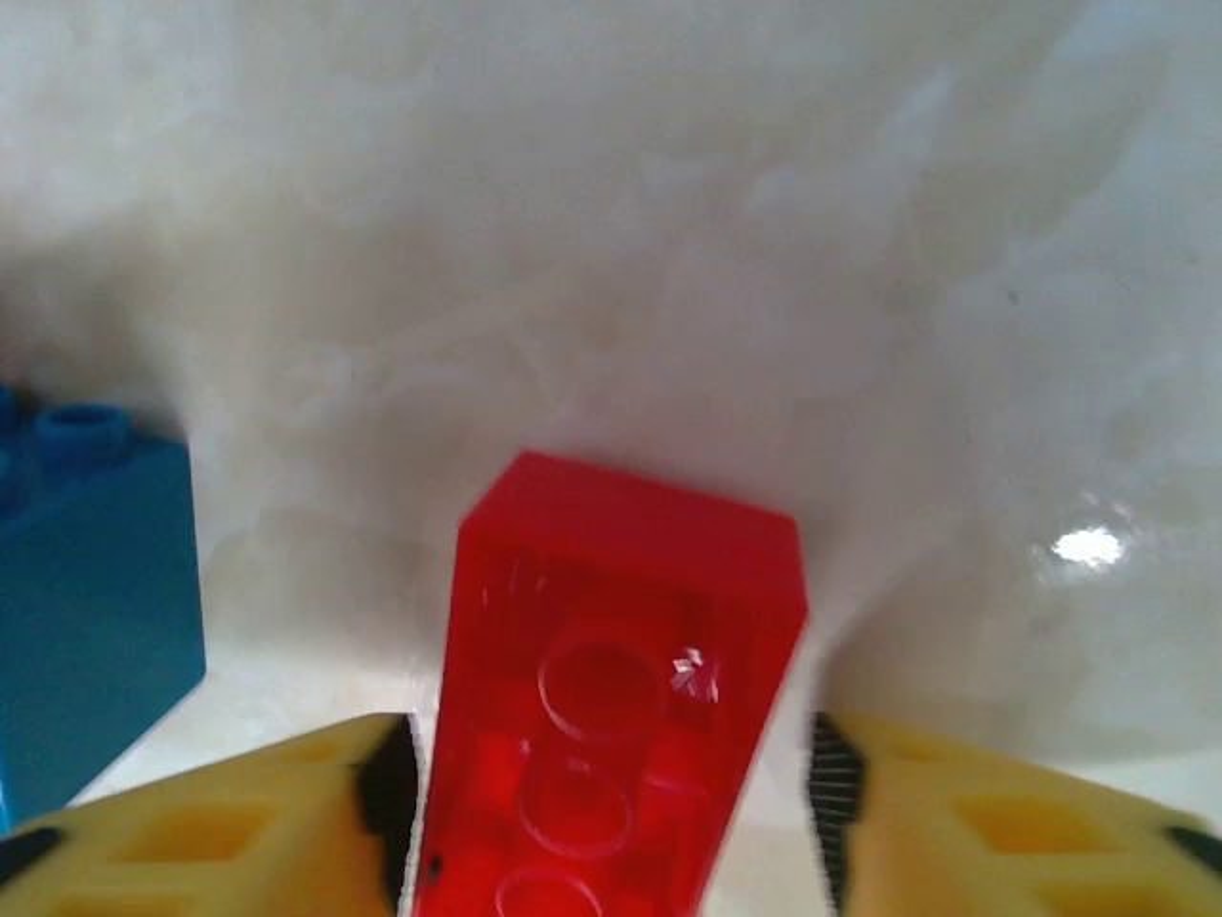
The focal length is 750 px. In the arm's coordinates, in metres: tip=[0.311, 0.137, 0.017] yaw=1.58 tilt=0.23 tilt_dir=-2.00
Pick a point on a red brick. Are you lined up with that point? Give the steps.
Red brick: pixel (611, 669)
Spot straight below the gripper: (616, 750)
Error right in the picture: about 0.002 m
Error up in the picture: about 0.023 m
Picture right, in the arm's axes = (cos(yaw), sin(yaw)) = (cos(1.58), sin(1.58)) = (-0.009, 1.000)
Picture up, in the arm's axes = (-sin(yaw), cos(yaw)) = (-1.000, -0.009)
Move = error right * picture right + error up * picture up = 0.002 * (-0.009, 1.000) + 0.023 * (-1.000, -0.009) = (-0.023, 0.002) m
New position = tip + move = (0.311, 0.137) + (-0.023, 0.002) = (0.288, 0.139) m
Distance to move = sqrt((-0.023)^2 + 0.002^2) = 0.023 m
Lined up (within 0.02 m)? 0.023 >= 0.02, so no
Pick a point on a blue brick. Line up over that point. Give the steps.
Blue brick: pixel (84, 574)
Spot straight below the gripper: (616, 750)
Error right in the picture: about -0.058 m
Error up in the picture: about 0.025 m
Picture right, in the arm's axes = (cos(yaw), sin(yaw)) = (cos(1.58), sin(1.58)) = (-0.009, 1.000)
Picture up, in the arm's axes = (-sin(yaw), cos(yaw)) = (-1.000, -0.009)
Move = error right * picture right + error up * picture up = -0.058 * (-0.009, 1.000) + 0.025 * (-1.000, -0.009) = (-0.024, -0.058) m
New position = tip + move = (0.311, 0.137) + (-0.024, -0.058) = (0.287, 0.079) m
Distance to move = sqrt((-0.024)^2 + (-0.058)^2) = 0.063 m
Lined up already (within 0.02 m)? 0.063 >= 0.02, so no
